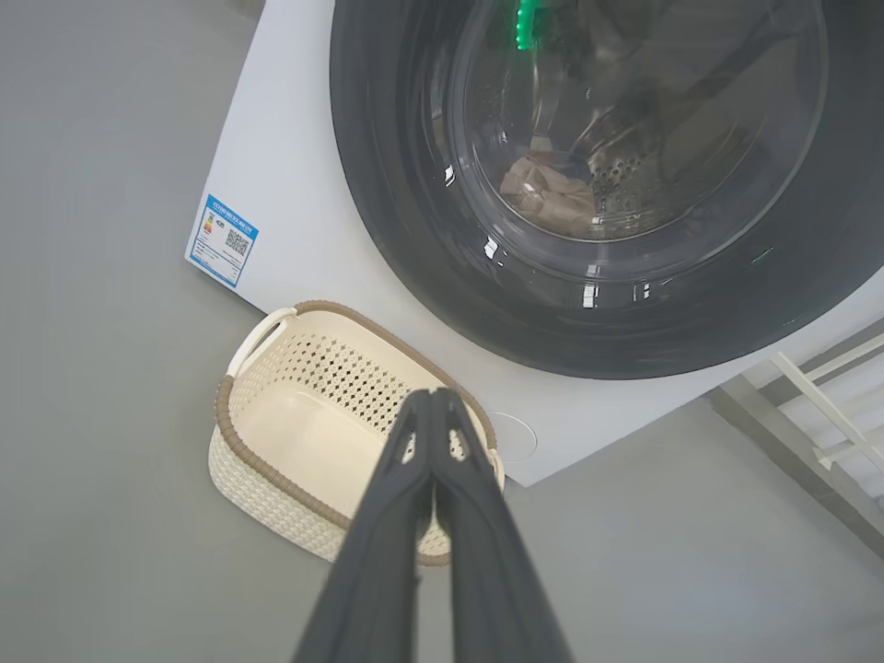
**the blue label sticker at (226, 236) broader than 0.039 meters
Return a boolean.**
True

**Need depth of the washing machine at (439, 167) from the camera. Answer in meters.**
Roughly 0.42 meters

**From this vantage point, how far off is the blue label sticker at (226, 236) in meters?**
Roughly 0.53 meters

